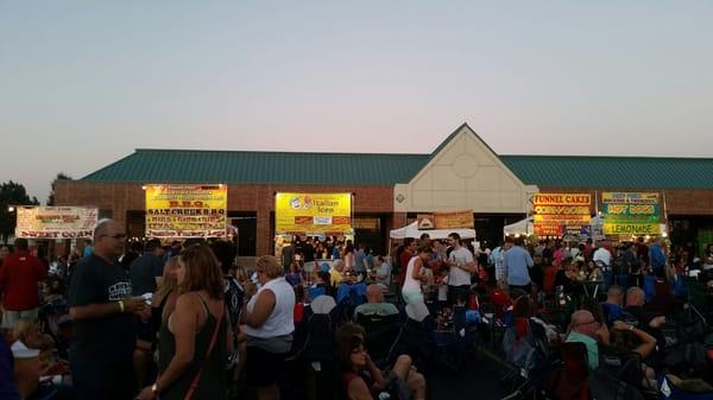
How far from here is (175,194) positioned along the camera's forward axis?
751 inches

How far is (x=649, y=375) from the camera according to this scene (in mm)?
6223

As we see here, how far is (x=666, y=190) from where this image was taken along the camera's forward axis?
39250 millimetres

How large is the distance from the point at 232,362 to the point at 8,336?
7.19 ft

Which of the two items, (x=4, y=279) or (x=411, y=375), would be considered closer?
(x=411, y=375)

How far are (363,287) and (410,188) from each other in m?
24.9

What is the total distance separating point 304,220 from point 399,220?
57.7 feet

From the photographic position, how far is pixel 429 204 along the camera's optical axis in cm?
3681

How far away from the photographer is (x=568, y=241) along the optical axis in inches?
850

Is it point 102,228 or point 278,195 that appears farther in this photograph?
point 278,195

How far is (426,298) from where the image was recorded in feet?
40.0

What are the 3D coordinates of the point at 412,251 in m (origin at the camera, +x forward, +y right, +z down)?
(14.07, 1.22, 1.11)

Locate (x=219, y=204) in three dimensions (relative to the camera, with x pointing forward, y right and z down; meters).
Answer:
(18.95, -4.01, 0.14)

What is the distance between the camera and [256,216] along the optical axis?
39156 millimetres

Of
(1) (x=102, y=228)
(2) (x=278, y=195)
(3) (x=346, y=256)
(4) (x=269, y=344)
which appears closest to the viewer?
(1) (x=102, y=228)

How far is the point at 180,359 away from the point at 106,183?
117 feet

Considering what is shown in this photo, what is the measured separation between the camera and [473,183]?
36656mm

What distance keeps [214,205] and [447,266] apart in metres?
9.40

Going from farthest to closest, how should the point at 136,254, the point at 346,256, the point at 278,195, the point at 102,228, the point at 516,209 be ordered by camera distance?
the point at 516,209 → the point at 278,195 → the point at 346,256 → the point at 136,254 → the point at 102,228

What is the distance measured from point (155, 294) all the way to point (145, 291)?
2405 millimetres

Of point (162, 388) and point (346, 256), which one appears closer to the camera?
point (162, 388)

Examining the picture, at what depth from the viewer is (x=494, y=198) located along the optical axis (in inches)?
1443

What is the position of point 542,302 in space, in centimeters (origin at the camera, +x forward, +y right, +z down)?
(1252, 359, 197)
